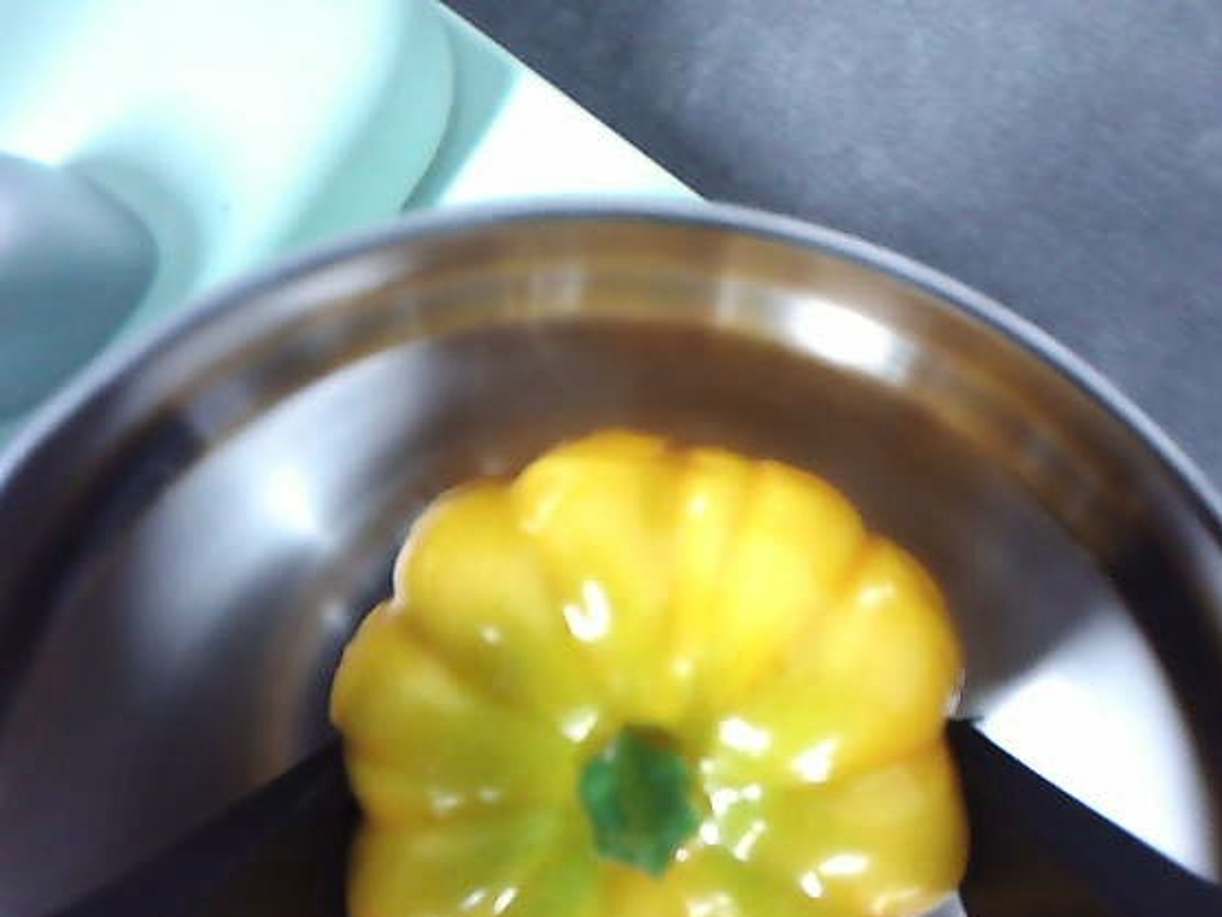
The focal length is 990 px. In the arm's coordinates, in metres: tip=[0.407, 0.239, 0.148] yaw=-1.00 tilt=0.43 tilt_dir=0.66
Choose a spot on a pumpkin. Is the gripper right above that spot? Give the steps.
Pumpkin: pixel (651, 735)
Going straight down, the gripper lands at: (658, 762)
Gap right in the image ≈ 0.000 m
Gap up in the image ≈ 0.007 m
Image right, in the arm's axes = (cos(yaw), sin(yaw)) = (cos(-1.00), sin(-1.00)) = (0.540, -0.841)
Image up, in the arm's axes = (-sin(yaw), cos(yaw)) = (0.841, 0.540)
Move = gap right * image right + gap up * image up = 0.000 * (0.540, -0.841) + 0.007 * (0.841, 0.540) = (0.006, 0.004) m
Target = tip + move = (0.407, 0.239) + (0.006, 0.004) = (0.413, 0.243) m
Distance to move = sqrt(0.006^2 + 0.004^2) = 0.007 m
Lined up (within 0.02 m)? 0.007 < 0.02, so yes
